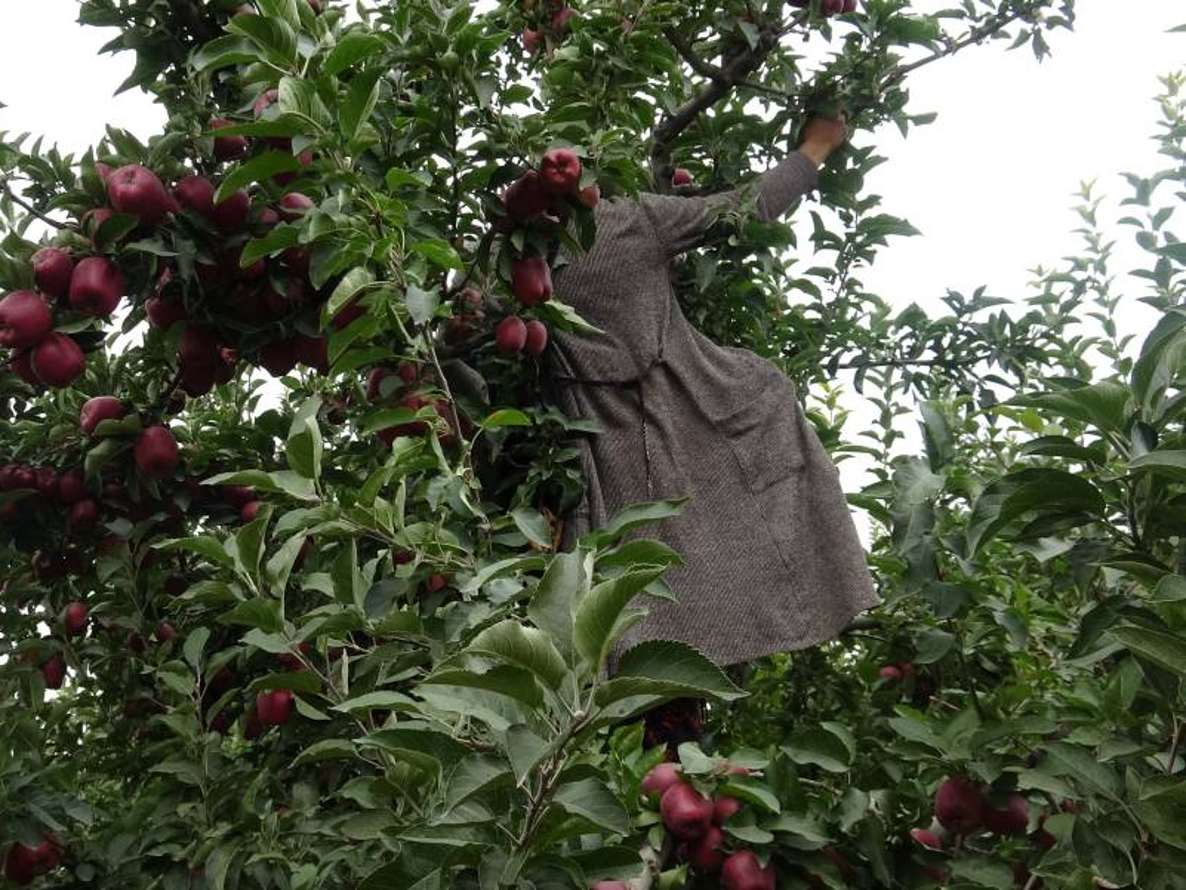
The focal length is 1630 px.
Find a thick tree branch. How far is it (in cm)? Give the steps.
Location: (712, 91)
Endpoints: (649, 148), (776, 27)
Size in pixels = √((776 - 649)² + (148 - 27)²) = 175 px
Physical size ≈ 39.8 cm
Depth = focal length · physical size / size in pixels = 1630 · 39.8 / 175 = 370.7 cm
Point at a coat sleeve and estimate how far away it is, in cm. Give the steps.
Location: (711, 208)
Endpoints: (653, 227), (816, 172)
Size in pixels = √((816 - 653)² + (227 - 172)²) = 172 px
Physical size ≈ 36.7 cm
Depth = focal length · physical size / size in pixels = 1630 · 36.7 / 172 = 347.8 cm
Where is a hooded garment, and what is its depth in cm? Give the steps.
Location: (702, 442)
Endpoints: (622, 200), (778, 650)
Size in pixels = √((778 - 622)² + (650 - 200)²) = 476 px
Physical size ≈ 99.8 cm
Depth = focal length · physical size / size in pixels = 1630 · 99.8 / 476 = 341.8 cm
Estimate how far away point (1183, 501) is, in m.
2.275
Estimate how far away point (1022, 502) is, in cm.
230.9
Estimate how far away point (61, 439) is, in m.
3.419
